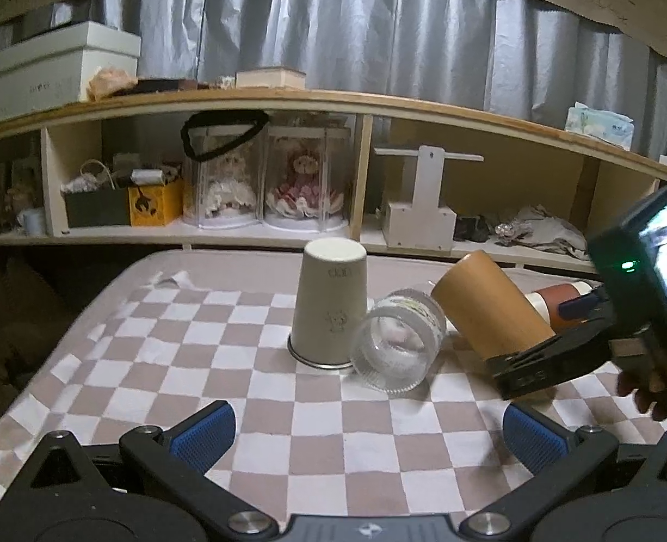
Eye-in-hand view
Q: Is a cream cup in the frame? (Y/N)
A: Y.
Q: In this picture, how far from the camera is pixel <533, 113>? Answer in inches. Leave out the unit.
A: 37.2
Q: Depth estimate for the checkered cloth at <207, 348>, please. Answer in inches. Leave out the unit.
A: 14.6
Q: Taking 60 in as the threshold, is pixel <265, 207> beyond it from the camera? (Y/N)
A: N.
Q: Give a pixel on the tan wooden cup, and its distance along the optical axis in inches.
A: <490, 310>, 12.8 in
